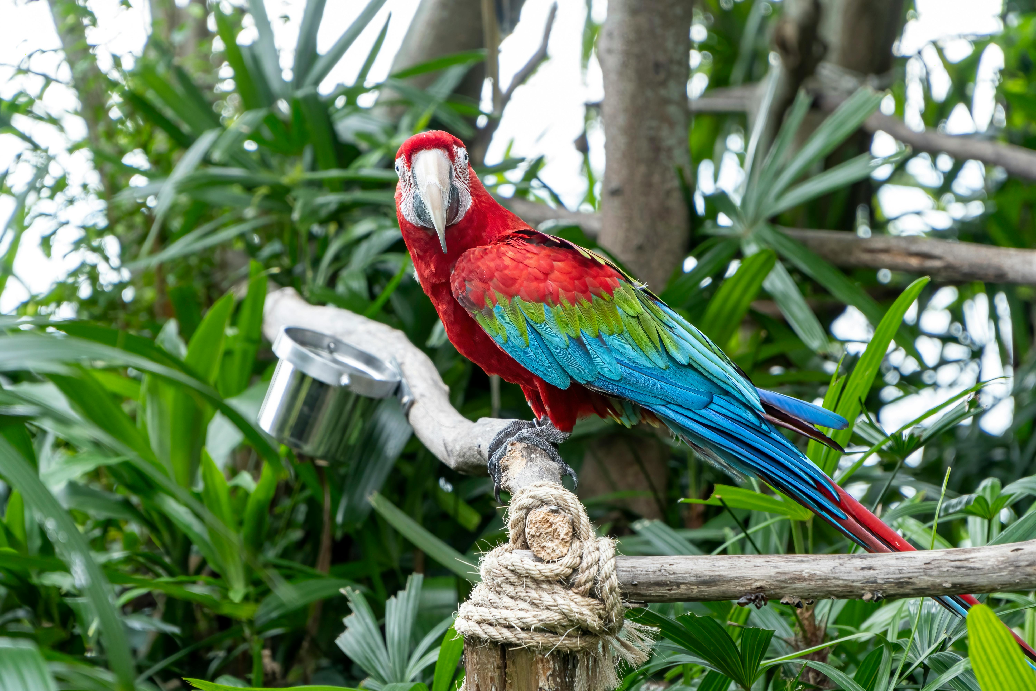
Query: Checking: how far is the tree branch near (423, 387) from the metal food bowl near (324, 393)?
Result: 88 millimeters
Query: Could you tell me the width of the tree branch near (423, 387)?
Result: 52 millimeters
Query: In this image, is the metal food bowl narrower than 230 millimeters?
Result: Yes
